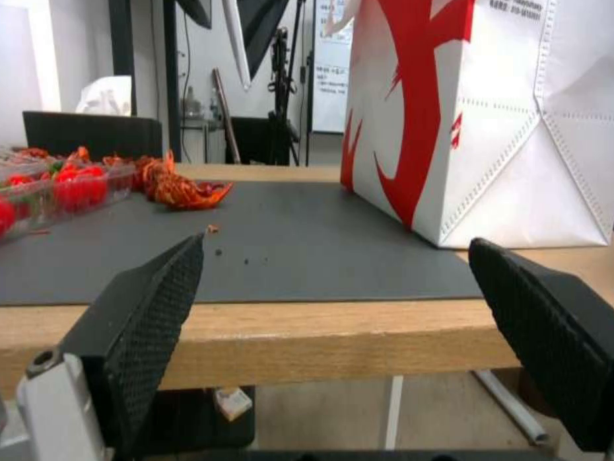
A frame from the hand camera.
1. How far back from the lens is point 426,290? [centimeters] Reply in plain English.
Looking through the camera, point 426,290 is about 20.3 centimeters away.
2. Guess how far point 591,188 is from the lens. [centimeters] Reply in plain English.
Seen from the camera, point 591,188 lies at a depth of 29.9 centimeters.
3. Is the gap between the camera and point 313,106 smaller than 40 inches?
no
